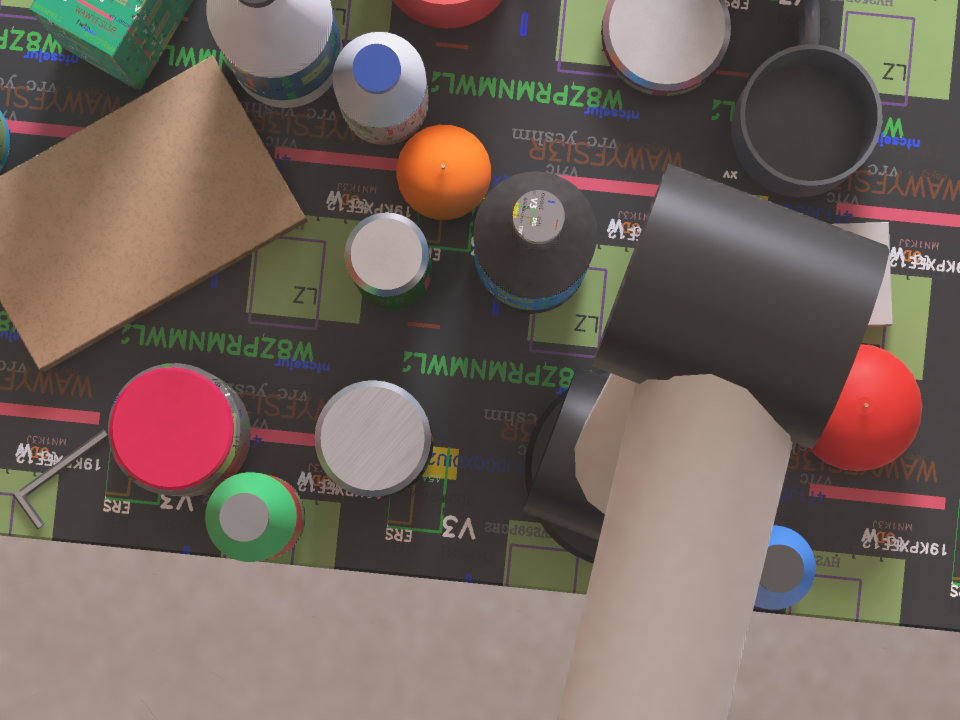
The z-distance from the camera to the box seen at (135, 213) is 2.16 meters.
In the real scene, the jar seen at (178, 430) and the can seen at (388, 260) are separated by 0.17 meters, point to point.
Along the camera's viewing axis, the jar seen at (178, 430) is 2.06 meters out.
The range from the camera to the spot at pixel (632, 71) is 2.16 meters.
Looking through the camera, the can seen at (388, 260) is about 2.05 meters away.
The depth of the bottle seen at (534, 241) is 1.89 meters.
